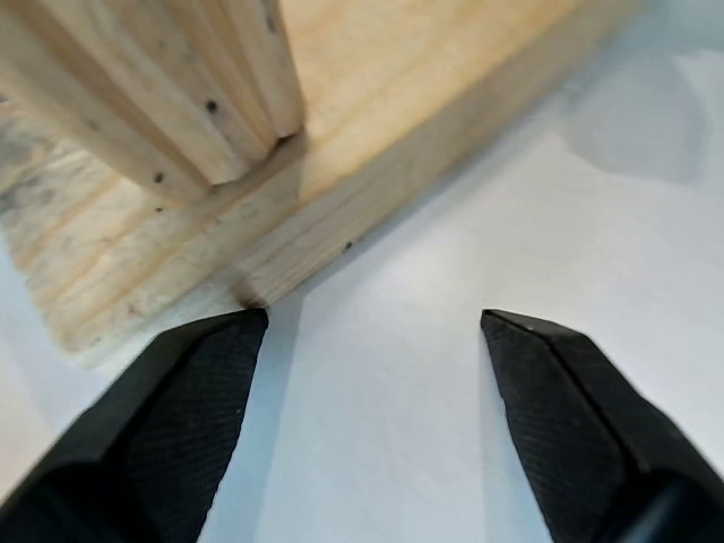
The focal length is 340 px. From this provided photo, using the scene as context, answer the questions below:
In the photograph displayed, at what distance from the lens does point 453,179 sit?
4.53 inches

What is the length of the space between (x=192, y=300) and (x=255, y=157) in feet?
0.12

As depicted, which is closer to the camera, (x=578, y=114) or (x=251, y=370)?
(x=251, y=370)

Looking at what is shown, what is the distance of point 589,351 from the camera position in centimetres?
6.7

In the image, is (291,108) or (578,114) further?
(578,114)

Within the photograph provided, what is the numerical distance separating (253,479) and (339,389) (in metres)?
0.03

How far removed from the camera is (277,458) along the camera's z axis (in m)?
0.09

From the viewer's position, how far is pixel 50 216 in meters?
0.09

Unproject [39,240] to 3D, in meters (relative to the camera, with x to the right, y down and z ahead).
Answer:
(-0.086, -0.014, 0.088)

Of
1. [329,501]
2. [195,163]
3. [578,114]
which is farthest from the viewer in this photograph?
[578,114]

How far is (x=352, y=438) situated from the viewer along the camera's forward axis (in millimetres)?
94

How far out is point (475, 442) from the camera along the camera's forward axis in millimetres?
91

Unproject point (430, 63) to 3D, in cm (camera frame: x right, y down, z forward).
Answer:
(1.5, -5.7, 8.5)

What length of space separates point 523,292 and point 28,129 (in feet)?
0.50

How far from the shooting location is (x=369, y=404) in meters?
0.10

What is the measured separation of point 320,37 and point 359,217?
46 mm

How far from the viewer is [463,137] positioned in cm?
10.3

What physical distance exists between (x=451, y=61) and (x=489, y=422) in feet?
0.30

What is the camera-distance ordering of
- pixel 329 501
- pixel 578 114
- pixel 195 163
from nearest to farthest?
pixel 195 163, pixel 329 501, pixel 578 114

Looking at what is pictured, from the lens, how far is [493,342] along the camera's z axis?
93 mm

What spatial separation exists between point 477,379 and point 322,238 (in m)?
0.06

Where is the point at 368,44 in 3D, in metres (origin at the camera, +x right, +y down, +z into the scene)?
(0.000, -0.065, 0.088)
